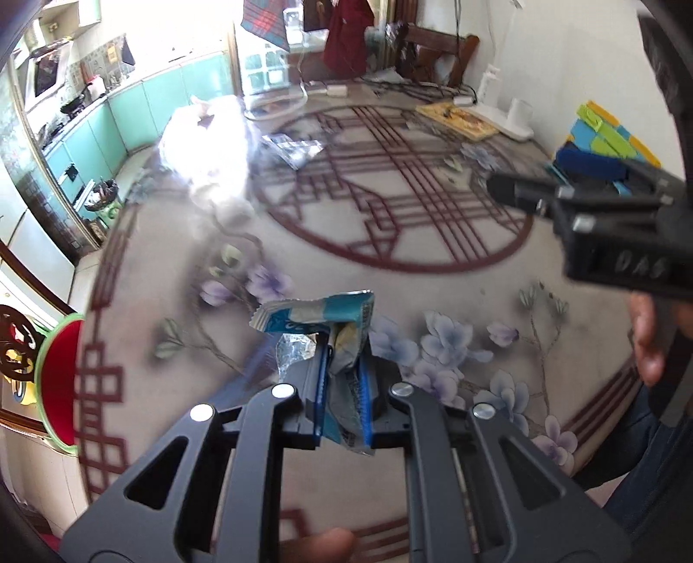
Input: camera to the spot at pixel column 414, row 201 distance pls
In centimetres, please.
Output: Somewhere near 30.4 cm.
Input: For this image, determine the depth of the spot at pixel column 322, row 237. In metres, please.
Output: About 0.266 m from the camera.
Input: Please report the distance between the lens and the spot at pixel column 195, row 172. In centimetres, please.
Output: About 34.0 cm from the camera.
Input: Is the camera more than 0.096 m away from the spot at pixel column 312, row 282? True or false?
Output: true
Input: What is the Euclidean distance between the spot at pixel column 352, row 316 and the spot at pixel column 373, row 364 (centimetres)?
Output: Around 2.0 cm.
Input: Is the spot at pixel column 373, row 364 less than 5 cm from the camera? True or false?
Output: false
